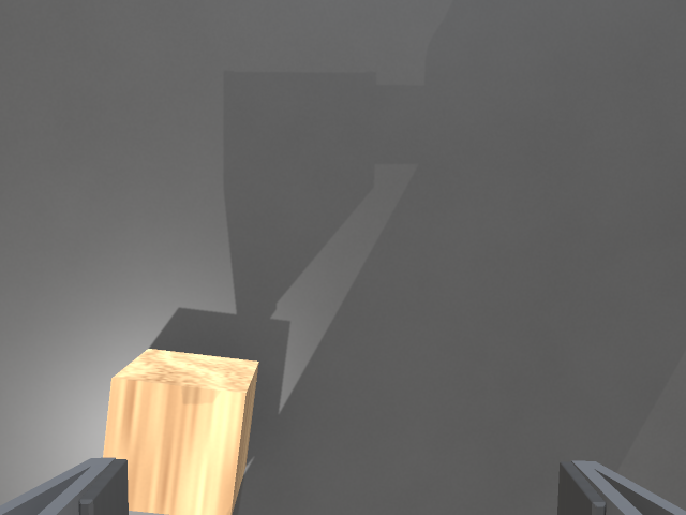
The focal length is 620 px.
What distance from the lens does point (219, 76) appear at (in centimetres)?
15.6

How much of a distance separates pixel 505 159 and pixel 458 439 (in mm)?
75

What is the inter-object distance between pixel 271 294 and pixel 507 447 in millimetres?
75

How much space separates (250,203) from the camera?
0.158 metres

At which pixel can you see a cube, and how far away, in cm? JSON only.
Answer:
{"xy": [181, 430], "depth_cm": 13.3}

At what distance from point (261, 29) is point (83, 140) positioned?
5.2 centimetres

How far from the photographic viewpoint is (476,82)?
0.519 ft

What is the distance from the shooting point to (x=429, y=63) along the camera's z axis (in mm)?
157

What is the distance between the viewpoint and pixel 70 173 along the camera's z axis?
0.512 feet

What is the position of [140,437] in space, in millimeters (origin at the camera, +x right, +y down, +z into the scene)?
(-43, 38, 133)

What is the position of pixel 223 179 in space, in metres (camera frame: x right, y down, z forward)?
(-0.030, -0.020, 0.158)

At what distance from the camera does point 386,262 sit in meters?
0.161

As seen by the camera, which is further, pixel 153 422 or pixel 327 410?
pixel 327 410

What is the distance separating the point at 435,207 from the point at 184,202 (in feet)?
0.209

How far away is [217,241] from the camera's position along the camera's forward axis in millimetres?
159

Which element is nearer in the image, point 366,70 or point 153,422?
point 153,422

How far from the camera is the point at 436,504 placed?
16.6 centimetres
